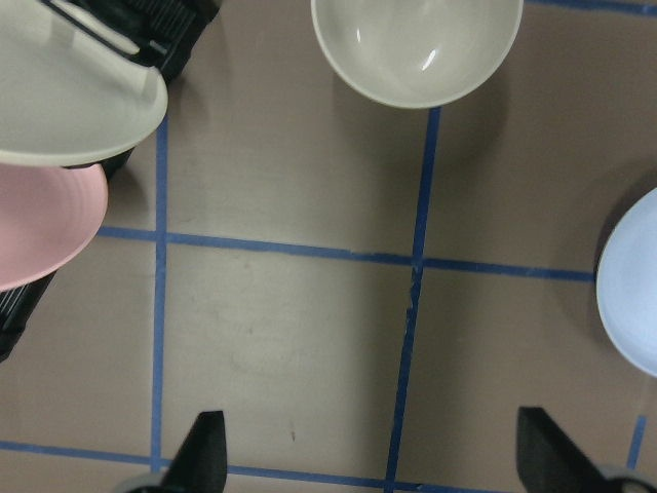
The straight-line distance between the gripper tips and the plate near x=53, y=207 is 0.345 metres.
